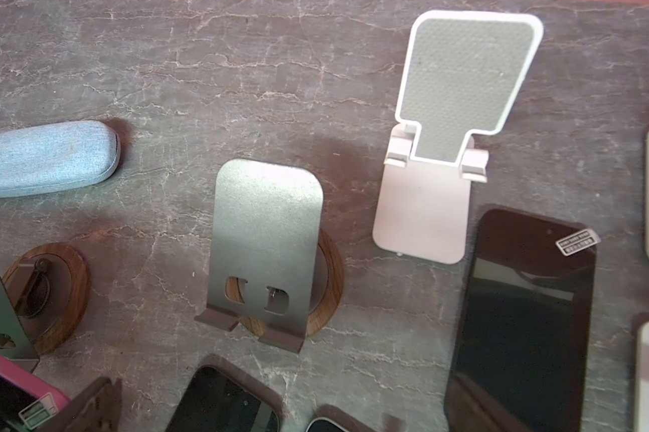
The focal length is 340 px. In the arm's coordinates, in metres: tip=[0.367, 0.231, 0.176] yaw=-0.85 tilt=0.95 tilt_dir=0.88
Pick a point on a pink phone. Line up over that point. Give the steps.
Pink phone: pixel (23, 390)
Spot straight below the gripper: (321, 390)
Error right in the picture ≈ -0.132 m
Error up in the picture ≈ 0.003 m
Picture right, in the arm's axes = (cos(yaw), sin(yaw)) = (cos(-0.85), sin(-0.85)) = (0.660, -0.751)
Picture up, in the arm's axes = (-sin(yaw), cos(yaw)) = (0.751, 0.660)
Move = error right × picture right + error up × picture up = -0.132 × (0.660, -0.751) + 0.003 × (0.751, 0.660) = (-0.085, 0.101) m
New position = tip + move = (0.367, 0.231) + (-0.085, 0.101) = (0.282, 0.332) m
Distance to move = √((-0.085)² + 0.101²) = 0.132 m
Lined up before moving (within 0.02 m)? 0.132 ≥ 0.02, so no
